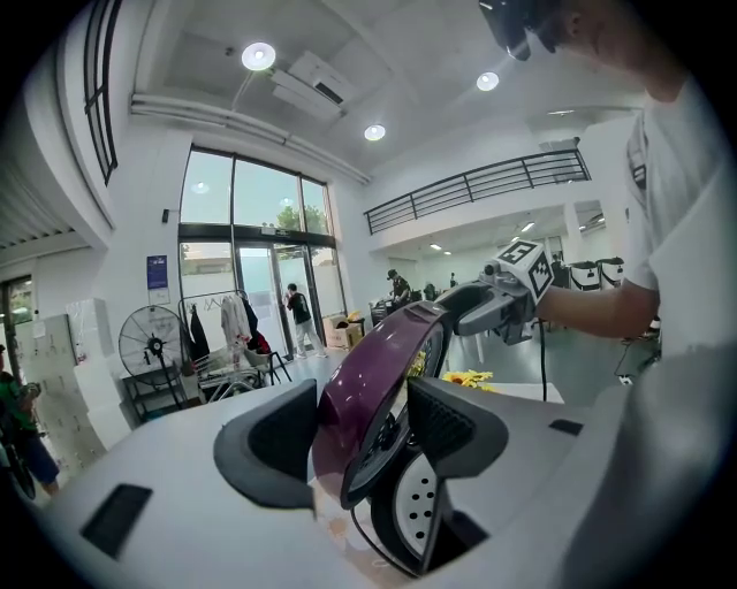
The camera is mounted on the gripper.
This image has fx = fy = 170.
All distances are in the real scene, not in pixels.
Report the point-to-point distance between point (483, 169) and point (434, 140).
5.7 feet
Find the distance between point (237, 282) and the camera.
8.7 feet
What's nearer the camera in this picture, point (215, 350) or point (483, 169)?
point (215, 350)
